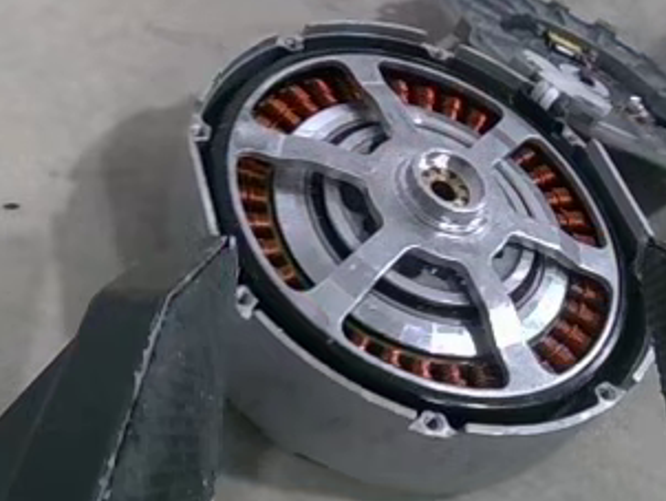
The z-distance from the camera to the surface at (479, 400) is 10.3 centimetres.
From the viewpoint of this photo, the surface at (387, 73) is 14.4 centimetres away.
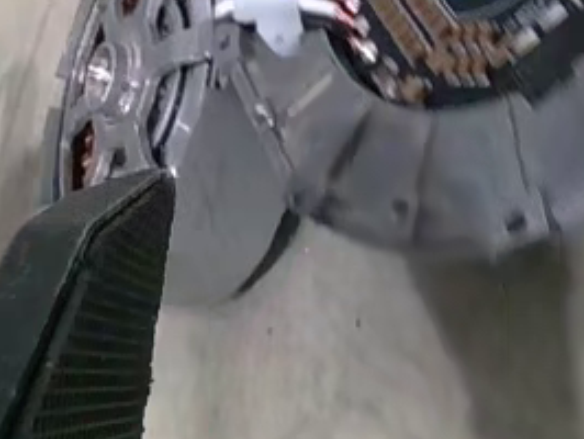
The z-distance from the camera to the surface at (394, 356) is 13.8 centimetres.
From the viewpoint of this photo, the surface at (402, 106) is 11.6 centimetres away.
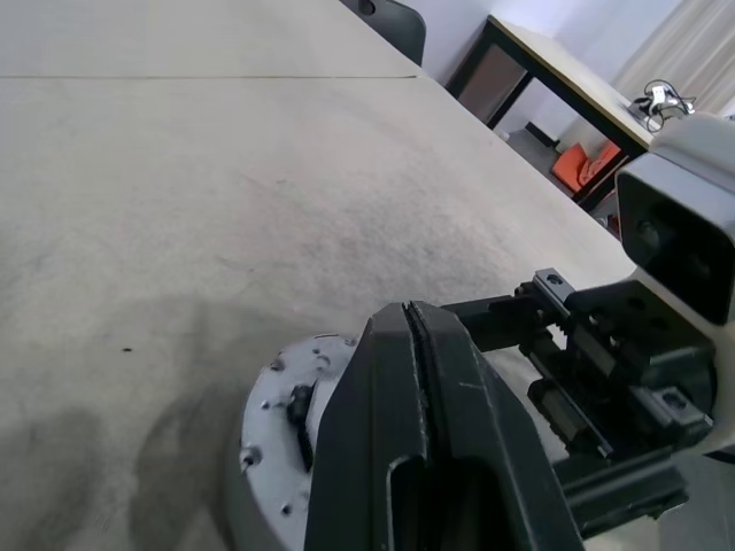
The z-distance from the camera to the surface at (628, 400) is 11.4 centimetres.
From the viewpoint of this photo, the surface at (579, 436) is 12.2 centimetres away.
